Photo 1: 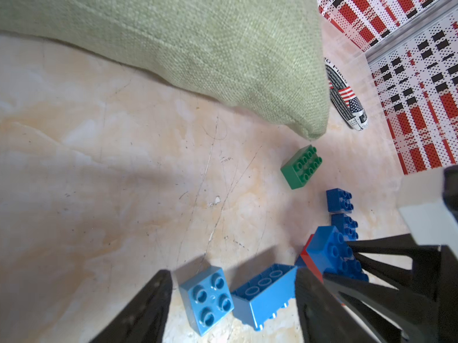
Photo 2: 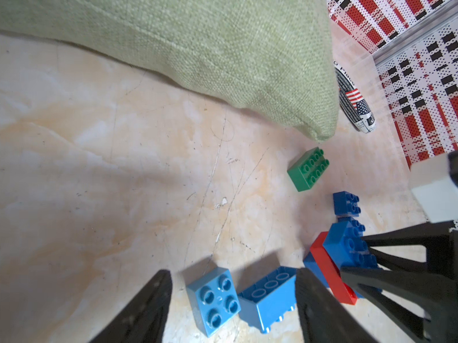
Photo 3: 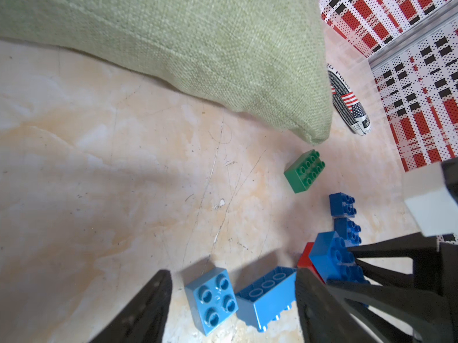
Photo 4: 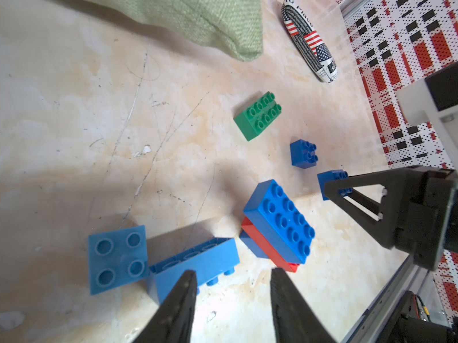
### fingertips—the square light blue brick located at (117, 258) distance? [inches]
2.9 inches

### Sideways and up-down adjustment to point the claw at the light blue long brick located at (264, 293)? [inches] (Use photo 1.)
right 1.0 inches, then down 2.8 inches

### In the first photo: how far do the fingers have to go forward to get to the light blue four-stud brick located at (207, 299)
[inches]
0.9 inches

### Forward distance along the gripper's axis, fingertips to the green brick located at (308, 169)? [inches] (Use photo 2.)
6.2 inches

